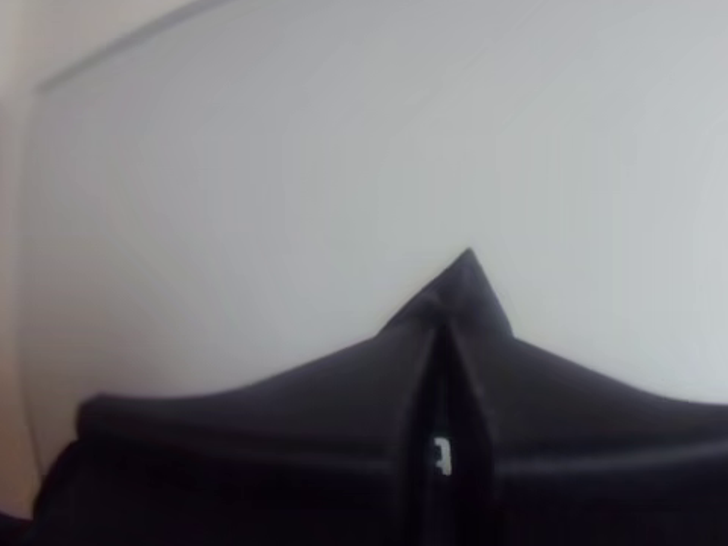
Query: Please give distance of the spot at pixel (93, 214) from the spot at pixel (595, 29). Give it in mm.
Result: About 952 millimetres
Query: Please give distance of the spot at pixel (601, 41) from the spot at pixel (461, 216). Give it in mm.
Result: About 292 millimetres
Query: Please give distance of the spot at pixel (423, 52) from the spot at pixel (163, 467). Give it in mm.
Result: About 706 millimetres
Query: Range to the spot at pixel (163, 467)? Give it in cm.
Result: About 4.3 centimetres
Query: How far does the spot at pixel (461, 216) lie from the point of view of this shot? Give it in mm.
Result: About 642 millimetres
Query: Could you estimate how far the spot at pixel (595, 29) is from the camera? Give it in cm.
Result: About 56.8 centimetres
